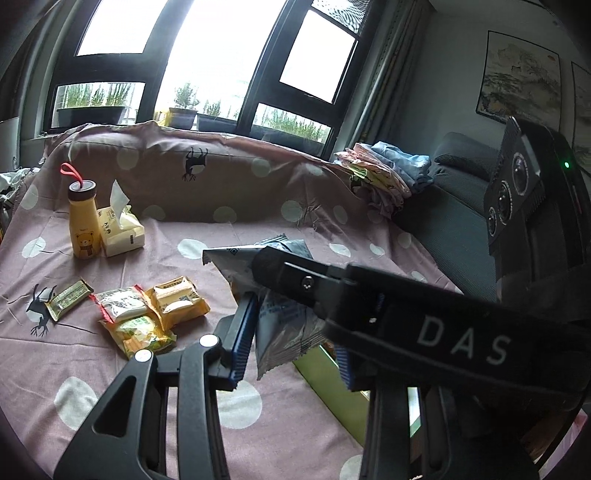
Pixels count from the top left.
Of the two, the dark sofa @ <454, 222> and point <397, 146>, which one is farther back?
[A] the dark sofa @ <454, 222>
[B] point <397, 146>

B

How far is the tissue pack @ <120, 231> from where the picture was taken?
[A] 326 mm
[B] 703 mm
[C] 70 mm
[D] 151 mm

A

Where along the depth axis is point <166, 312>, counting from the camera?
[A] 119 mm
[B] 55 mm
[C] 258 mm
[D] 560 mm

C

What's the z-distance of point <406, 270> from the camera?
[A] 343 mm
[B] 3177 mm
[C] 720 mm
[D] 1513 mm

C

From the camera's point of view, is point <409, 176> or point <297, 133> farther away?
[A] point <409, 176>
[B] point <297, 133>

B

I want the one farther from the camera, point <238, 319> or point <455, 247>.
[A] point <455, 247>
[B] point <238, 319>

A

How much distance lies between the tissue pack @ <120, 231> and the dark sofa @ <454, 222>, point to point?
[A] 1082 mm
[B] 387 mm
[C] 545 mm
[D] 768 mm

A

